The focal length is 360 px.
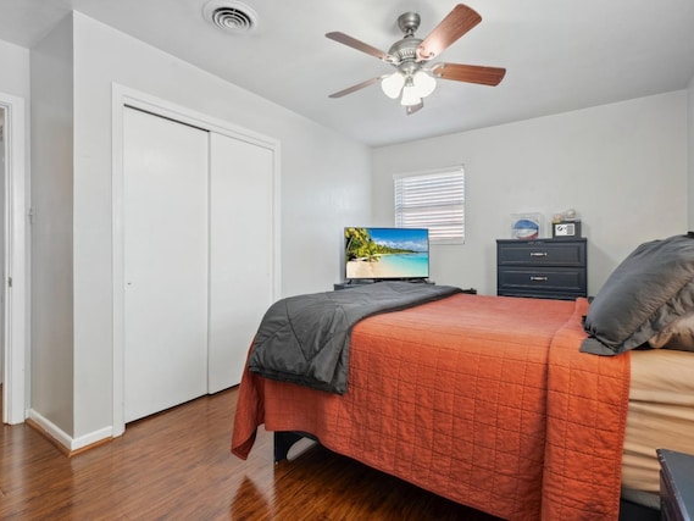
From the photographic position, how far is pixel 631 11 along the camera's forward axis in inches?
79.6

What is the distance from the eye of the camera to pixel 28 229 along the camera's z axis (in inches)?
99.1

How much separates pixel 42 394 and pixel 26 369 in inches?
10.1

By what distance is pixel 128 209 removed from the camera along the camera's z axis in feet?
7.96

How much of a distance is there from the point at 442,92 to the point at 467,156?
1215 millimetres

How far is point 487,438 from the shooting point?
3.89 ft

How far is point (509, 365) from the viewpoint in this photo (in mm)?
1170

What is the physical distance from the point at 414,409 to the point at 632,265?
0.95 meters

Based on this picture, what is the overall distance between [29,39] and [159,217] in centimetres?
130

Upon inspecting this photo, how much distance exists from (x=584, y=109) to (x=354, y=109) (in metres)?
2.24

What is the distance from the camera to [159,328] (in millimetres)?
2608

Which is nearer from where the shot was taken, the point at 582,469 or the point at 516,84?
the point at 582,469

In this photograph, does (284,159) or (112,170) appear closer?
(112,170)

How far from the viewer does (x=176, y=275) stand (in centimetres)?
272

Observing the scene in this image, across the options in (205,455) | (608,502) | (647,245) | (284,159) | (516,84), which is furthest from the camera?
(284,159)

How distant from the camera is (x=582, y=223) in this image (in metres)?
3.46

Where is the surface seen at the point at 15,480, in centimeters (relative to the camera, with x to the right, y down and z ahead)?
(-163, 108, 186)

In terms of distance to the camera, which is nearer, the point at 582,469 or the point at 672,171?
the point at 582,469

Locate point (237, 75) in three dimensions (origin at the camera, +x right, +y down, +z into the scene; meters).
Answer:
(-0.85, -1.45, 2.87)

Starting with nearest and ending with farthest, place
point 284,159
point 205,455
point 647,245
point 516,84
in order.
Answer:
point 647,245
point 205,455
point 516,84
point 284,159

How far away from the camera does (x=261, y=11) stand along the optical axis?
2.11 metres

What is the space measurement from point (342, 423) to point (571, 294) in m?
2.68

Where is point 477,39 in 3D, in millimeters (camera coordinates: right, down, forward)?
(850, -1433, 2312)
